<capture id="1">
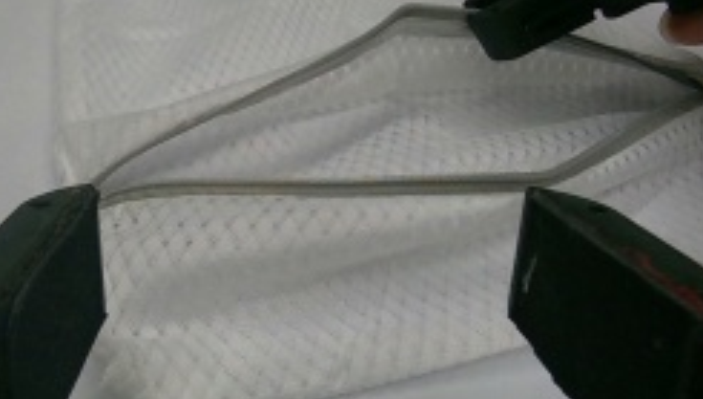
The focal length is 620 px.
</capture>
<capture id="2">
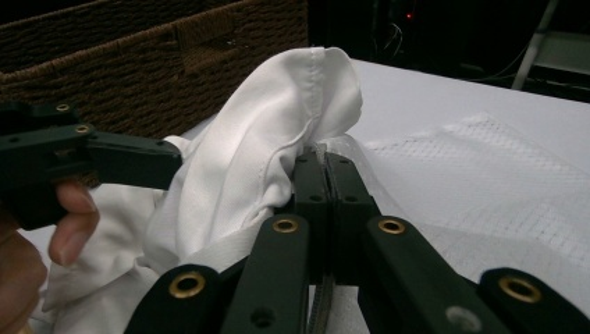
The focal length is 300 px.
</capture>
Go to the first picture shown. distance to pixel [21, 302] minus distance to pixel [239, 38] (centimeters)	-21.8
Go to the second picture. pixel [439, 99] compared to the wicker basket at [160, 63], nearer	wicker basket at [160, 63]
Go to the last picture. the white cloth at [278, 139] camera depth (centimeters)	11.5
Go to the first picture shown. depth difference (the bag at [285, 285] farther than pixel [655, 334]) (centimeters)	10.4
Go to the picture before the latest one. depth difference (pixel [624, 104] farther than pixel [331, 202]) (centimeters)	7.8
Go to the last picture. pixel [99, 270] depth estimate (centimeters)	19.9
